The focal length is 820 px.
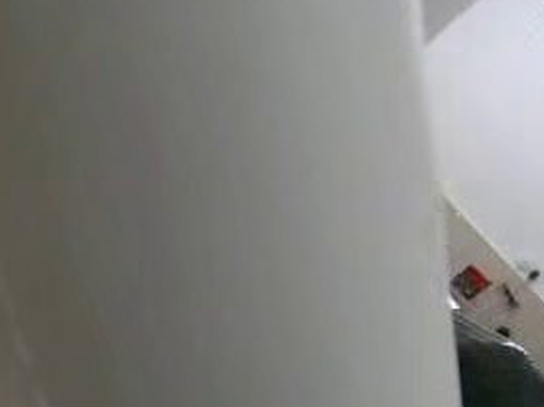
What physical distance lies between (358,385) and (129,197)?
0.070ft

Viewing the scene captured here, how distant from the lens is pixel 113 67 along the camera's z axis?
5.2 centimetres

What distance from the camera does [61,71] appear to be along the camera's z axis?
0.051 m

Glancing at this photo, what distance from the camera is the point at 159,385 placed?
0.055 meters

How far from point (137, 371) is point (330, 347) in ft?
0.045

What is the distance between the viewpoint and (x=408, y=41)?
0.211 ft

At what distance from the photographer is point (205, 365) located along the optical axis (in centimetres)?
5.6

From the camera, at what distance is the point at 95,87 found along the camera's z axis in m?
0.052

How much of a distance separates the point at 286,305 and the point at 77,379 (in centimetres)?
1.6

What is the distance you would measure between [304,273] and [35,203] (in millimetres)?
19

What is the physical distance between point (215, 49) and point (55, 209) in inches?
0.59

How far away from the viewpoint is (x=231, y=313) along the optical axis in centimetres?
5.6

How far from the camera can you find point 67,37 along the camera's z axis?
51 mm

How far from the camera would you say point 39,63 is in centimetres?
5.1

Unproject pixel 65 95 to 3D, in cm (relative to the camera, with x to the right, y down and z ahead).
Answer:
(-1.3, -0.7, 5.2)

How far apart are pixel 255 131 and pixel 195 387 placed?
0.018 m

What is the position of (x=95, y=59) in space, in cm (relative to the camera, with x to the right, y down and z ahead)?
(-1.1, -0.9, 5.2)

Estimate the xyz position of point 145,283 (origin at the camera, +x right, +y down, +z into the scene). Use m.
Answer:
(-0.009, 0.005, 0.055)
